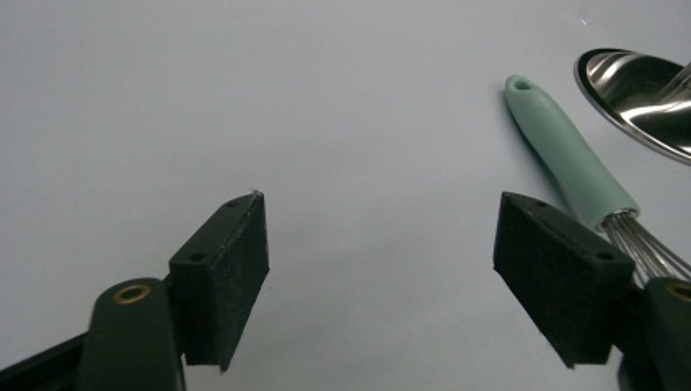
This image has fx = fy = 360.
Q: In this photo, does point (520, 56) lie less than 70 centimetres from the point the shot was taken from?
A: Yes.
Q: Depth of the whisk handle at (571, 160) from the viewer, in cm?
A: About 18.9 centimetres from the camera.
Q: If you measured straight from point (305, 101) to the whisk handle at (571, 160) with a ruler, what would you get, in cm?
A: It's about 15.4 centimetres.
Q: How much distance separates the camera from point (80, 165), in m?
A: Close to 0.167 metres.
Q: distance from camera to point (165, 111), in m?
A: I'd say 0.196 metres.
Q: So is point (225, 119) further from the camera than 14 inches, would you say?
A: No.
